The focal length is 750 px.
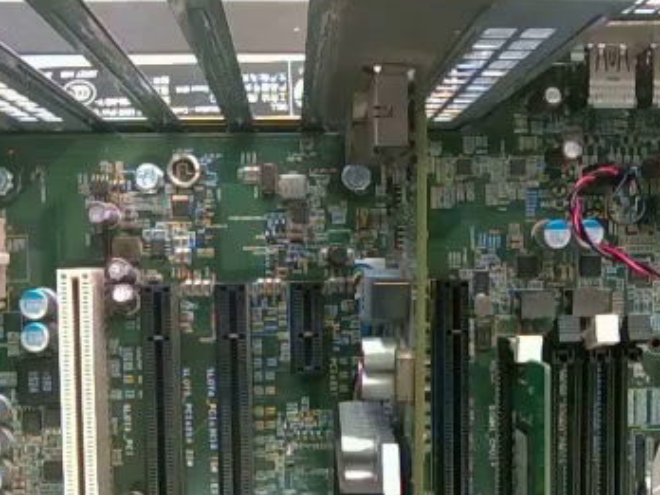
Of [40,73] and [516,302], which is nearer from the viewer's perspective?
[40,73]

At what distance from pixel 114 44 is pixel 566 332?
134mm

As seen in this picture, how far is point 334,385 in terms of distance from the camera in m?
0.213

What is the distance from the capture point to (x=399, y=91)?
0.473 feet

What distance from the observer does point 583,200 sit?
0.216 m

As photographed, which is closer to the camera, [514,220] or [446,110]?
[446,110]

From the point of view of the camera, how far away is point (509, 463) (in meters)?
0.212

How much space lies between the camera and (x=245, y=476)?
0.211m

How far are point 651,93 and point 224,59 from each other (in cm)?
12.3

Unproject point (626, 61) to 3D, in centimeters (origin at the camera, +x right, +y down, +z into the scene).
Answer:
(8.0, -5.0, 20.2)

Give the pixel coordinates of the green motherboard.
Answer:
(266, 209)

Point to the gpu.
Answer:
(370,475)

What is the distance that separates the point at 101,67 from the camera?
149 millimetres

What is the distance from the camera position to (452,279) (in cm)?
21.5

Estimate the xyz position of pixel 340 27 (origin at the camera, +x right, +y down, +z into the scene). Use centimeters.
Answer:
(0.2, -3.5, 12.0)

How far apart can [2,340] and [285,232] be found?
8.5cm

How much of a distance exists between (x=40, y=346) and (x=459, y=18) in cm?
14.5

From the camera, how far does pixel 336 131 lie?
21.3cm
